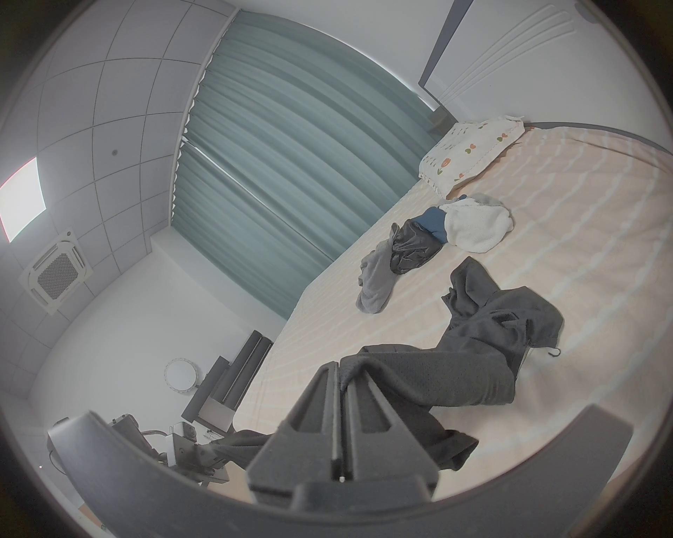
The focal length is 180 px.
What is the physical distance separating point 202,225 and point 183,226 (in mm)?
605

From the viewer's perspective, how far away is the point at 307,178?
5.213ft

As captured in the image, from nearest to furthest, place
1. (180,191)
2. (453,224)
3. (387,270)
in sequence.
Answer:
(453,224)
(387,270)
(180,191)

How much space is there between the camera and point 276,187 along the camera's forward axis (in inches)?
67.29

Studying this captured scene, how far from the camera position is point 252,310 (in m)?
2.759

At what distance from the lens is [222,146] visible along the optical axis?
60.44 inches

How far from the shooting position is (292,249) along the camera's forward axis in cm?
212.6

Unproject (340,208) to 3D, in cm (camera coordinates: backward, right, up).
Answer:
(-169.0, 3.6, 58.1)

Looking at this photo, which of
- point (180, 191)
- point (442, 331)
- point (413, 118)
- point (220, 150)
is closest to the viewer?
point (442, 331)

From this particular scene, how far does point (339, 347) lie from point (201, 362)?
9.077 feet

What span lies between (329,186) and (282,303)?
1.960 metres

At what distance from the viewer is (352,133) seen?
127.3 cm

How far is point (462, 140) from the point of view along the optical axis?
0.540 m

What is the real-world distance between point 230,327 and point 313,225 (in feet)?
7.359

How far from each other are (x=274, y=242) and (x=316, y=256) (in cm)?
55.7

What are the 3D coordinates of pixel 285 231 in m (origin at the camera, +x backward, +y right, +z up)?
(-1.997, -0.585, 0.433)

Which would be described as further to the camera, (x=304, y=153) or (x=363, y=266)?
(x=304, y=153)

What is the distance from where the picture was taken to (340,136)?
4.289ft

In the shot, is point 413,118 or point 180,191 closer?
point 413,118

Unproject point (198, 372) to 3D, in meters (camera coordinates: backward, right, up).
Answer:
(-2.008, -2.006, -1.500)

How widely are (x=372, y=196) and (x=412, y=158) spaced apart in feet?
1.560

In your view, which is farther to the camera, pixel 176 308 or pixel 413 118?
pixel 176 308

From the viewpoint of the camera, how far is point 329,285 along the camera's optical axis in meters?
1.238
